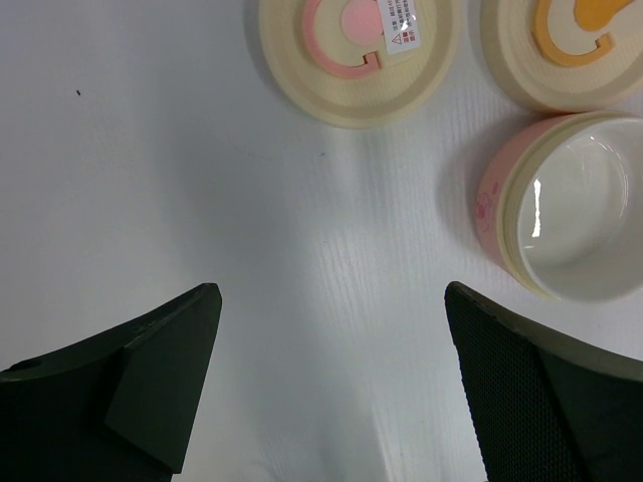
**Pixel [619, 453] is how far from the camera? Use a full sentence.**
Relative to the camera, pixel [619, 453] sits at a depth of 6 cm.

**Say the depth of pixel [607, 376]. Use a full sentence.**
The depth of pixel [607, 376] is 6 cm.

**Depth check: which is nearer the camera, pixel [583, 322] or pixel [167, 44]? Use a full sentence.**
When pixel [583, 322] and pixel [167, 44] are compared by distance to the camera, the closer is pixel [167, 44].

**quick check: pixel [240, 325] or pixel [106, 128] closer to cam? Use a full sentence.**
Weighing pixel [240, 325] against pixel [106, 128] for camera distance, the nearer is pixel [106, 128].

